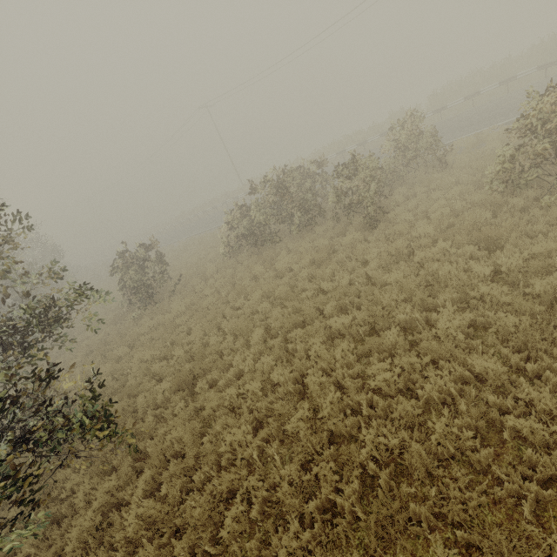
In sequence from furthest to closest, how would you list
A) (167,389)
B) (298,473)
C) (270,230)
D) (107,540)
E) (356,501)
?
(270,230) > (167,389) > (107,540) > (298,473) > (356,501)

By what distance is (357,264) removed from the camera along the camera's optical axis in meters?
9.48

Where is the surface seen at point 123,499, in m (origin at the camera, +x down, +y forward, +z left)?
(4.73, 5.95, 3.32)

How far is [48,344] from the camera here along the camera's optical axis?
18891 mm

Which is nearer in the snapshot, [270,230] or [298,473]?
[298,473]

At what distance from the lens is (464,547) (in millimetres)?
3326

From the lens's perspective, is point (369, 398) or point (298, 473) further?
point (369, 398)

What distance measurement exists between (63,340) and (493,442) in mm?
9939

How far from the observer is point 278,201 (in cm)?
1421

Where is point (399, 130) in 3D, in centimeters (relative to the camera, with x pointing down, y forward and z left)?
(-667, 1259, -549)

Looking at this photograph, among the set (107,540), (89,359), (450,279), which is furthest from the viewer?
(89,359)

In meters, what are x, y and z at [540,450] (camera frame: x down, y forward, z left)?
(2.16, 3.50, -3.30)

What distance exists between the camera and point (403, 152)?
12852mm

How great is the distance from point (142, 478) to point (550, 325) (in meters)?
8.28

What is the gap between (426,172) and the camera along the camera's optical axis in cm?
1326

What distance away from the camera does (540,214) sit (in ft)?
23.3

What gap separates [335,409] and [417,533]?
1.89 m

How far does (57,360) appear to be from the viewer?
14.3 metres

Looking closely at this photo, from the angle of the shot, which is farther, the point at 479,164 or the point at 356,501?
the point at 479,164

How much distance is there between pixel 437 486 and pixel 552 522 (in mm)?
1145

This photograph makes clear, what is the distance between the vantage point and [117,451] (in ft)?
17.9
